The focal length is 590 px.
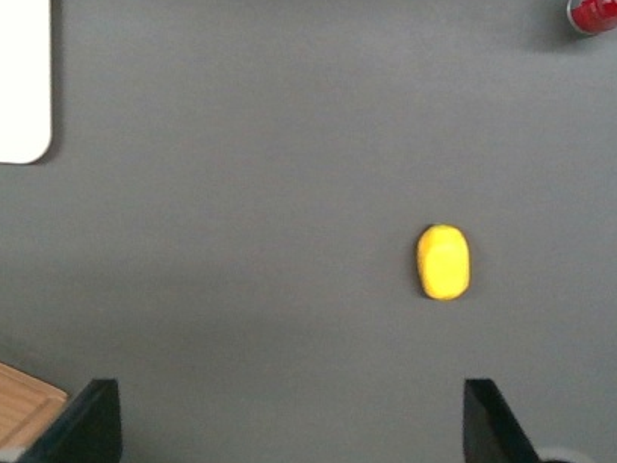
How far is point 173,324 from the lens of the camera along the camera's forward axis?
663mm

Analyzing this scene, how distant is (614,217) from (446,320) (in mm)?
211

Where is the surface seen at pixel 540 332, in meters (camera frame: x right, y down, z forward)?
(0.257, 0.111, 0.646)

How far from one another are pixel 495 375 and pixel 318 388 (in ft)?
0.652

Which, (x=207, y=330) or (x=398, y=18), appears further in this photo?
(x=207, y=330)

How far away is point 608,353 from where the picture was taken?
2.126 ft

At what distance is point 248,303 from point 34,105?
12.29 inches

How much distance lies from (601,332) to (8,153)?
67.5cm

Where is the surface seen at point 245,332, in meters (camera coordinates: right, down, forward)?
(-0.070, 0.111, 0.661)

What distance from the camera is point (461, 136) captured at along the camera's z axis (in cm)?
60.3

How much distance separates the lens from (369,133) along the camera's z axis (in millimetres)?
607

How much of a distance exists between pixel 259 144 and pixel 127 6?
196 mm

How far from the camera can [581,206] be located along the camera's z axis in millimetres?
614

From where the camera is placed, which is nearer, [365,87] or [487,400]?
[487,400]

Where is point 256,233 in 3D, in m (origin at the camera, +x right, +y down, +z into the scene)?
(-0.056, 0.002, 0.635)

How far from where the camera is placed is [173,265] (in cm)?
64.7

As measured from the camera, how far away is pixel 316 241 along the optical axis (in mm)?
635

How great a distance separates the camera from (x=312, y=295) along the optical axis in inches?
25.51

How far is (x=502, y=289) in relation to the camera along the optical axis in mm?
637

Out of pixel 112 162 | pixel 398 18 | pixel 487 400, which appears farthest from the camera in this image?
pixel 112 162

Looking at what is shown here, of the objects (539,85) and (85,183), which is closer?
(539,85)

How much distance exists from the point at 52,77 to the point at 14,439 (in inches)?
14.47

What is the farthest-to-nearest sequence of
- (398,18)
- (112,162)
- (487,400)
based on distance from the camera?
(112,162)
(398,18)
(487,400)
